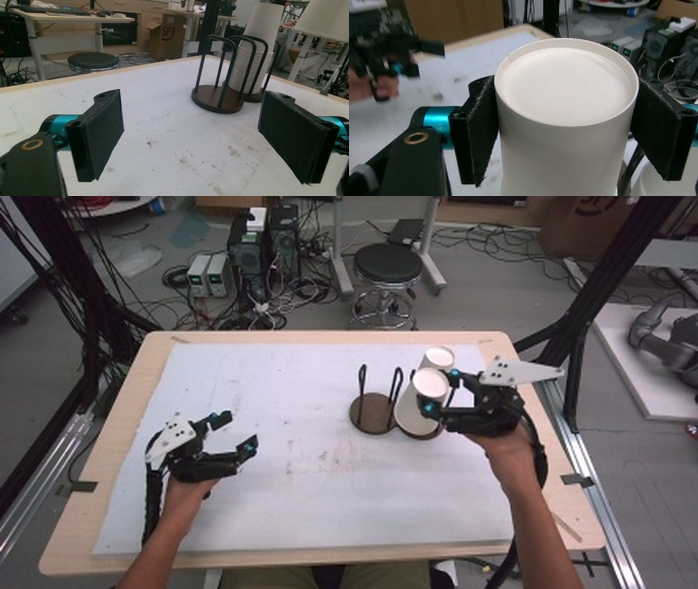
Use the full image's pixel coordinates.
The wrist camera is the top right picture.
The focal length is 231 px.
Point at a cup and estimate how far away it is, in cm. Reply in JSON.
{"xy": [566, 125], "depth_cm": 7.6}
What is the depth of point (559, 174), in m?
0.088
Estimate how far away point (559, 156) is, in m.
0.083
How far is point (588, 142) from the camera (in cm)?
8.1
